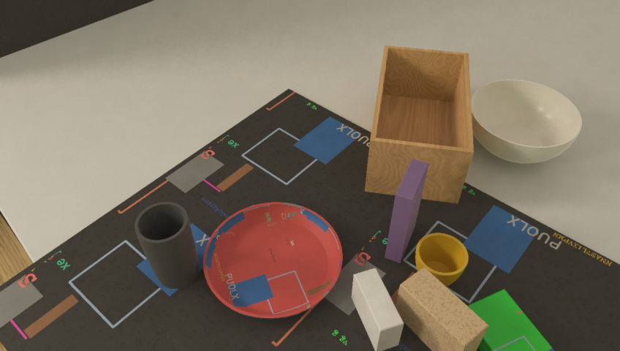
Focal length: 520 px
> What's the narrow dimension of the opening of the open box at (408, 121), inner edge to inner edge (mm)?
91
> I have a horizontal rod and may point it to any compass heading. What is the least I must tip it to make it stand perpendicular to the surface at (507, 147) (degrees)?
6
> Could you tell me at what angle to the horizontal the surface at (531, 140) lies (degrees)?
0
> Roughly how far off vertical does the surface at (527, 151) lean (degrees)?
5
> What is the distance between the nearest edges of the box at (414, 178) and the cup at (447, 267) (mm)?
11
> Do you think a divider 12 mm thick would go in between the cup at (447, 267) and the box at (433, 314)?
nope
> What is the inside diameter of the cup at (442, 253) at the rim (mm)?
41
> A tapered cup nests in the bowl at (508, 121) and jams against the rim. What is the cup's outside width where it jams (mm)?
117
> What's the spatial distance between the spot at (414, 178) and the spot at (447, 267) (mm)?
105
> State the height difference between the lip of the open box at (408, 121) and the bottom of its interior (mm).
71
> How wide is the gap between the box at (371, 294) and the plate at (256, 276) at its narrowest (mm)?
16
